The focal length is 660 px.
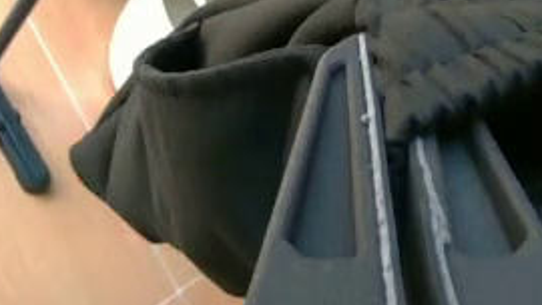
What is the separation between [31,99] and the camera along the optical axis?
1.10 m

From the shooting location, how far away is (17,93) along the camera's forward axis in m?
1.09

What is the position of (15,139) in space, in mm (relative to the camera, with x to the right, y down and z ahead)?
(-389, -23, 1046)

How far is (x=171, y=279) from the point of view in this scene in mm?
1143

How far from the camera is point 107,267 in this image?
3.571 feet

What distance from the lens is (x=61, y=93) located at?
1139 mm

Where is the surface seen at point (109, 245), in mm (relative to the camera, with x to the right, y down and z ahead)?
(-257, 148, 1102)

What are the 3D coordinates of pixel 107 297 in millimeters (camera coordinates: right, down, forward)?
(-251, 225, 1074)

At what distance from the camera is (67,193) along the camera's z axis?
1.09 m

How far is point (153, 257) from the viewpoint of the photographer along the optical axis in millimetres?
1143

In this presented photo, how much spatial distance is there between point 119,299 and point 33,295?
13.2 cm

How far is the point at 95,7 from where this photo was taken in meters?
1.23

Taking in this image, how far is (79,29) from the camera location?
1.20m
